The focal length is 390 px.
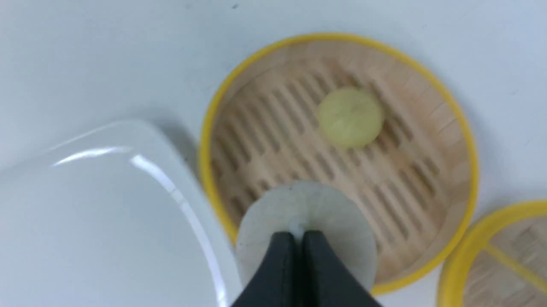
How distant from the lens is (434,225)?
12.64 inches

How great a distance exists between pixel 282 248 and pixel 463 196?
254 millimetres

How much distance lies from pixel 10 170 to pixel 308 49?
0.935 feet

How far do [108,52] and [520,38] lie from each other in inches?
16.85

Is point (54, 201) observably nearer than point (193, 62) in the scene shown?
Yes

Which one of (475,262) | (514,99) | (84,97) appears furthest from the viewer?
(514,99)

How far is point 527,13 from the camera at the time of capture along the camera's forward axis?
16.85 inches

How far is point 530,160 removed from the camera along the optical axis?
37.8 cm

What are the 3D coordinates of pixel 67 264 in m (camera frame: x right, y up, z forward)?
(-0.178, -0.087, 0.324)

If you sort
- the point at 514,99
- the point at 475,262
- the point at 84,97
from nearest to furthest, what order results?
the point at 475,262, the point at 84,97, the point at 514,99

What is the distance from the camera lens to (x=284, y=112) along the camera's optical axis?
1.130 ft

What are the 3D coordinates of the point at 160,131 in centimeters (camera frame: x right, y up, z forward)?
(-11.3, 2.7, 36.1)

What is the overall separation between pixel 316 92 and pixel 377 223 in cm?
12.8

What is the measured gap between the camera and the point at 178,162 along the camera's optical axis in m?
0.345

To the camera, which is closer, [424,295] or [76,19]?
[424,295]

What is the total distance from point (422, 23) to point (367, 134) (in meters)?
0.171

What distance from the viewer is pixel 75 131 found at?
14.12 inches

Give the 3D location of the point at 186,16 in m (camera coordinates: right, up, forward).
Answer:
(-0.097, 0.148, 0.398)

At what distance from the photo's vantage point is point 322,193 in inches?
5.02

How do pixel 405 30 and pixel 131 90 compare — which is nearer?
pixel 131 90

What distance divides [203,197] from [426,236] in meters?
0.191

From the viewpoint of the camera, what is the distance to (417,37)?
0.409 metres

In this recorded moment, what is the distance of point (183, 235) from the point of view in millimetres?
335
